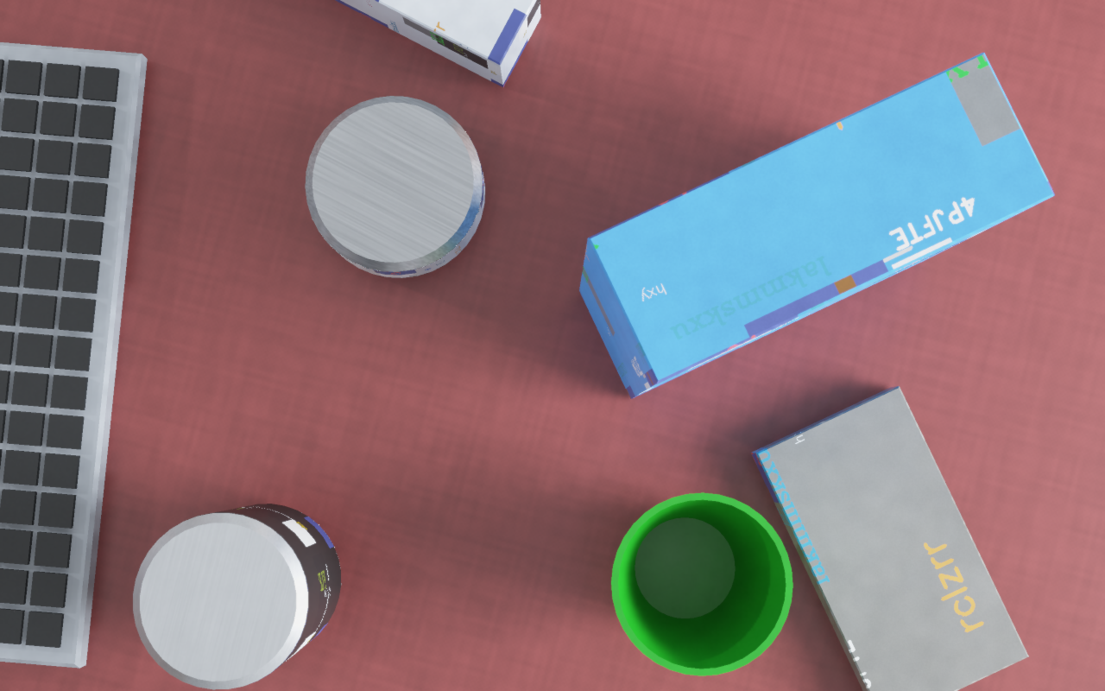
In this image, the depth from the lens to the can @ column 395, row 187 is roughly 730 mm.
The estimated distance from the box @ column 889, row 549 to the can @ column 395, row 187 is 293 mm.
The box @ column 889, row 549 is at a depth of 733 mm.
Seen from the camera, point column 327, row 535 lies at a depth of 754 mm.
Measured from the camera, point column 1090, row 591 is 752 mm away.
